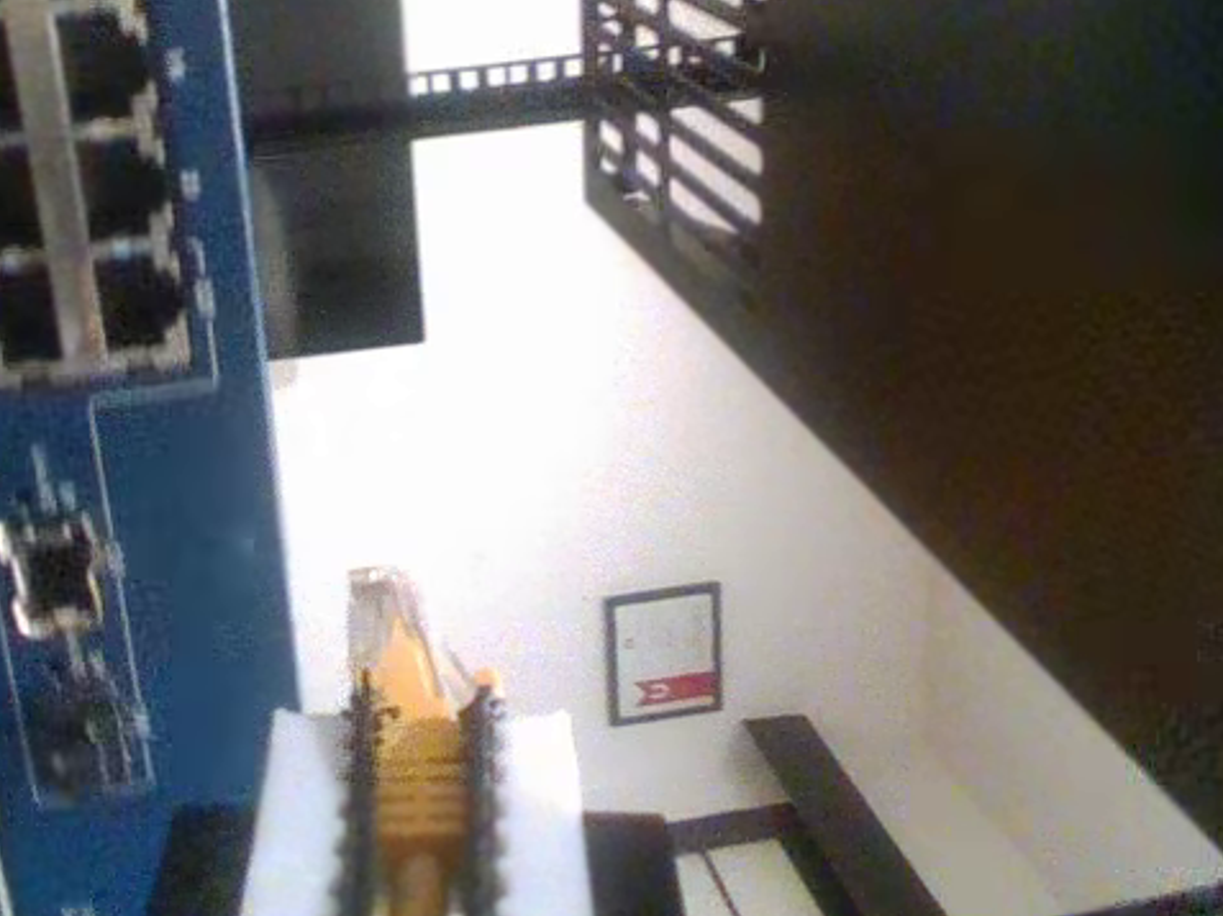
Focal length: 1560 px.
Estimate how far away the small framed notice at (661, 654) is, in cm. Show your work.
Actual size ≈ 29.3 cm
Edge pixels: (609, 657), (719, 651)
Apparent size = √((719 − 609)² + (657 − 651)²) = 110 px
Distance from the camera = focal length × actual size / apparent size = 1560 × 29.3 / 110 = 415.5 cm
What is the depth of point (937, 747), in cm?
415.1
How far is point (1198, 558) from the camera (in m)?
0.257
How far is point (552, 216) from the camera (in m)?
3.436
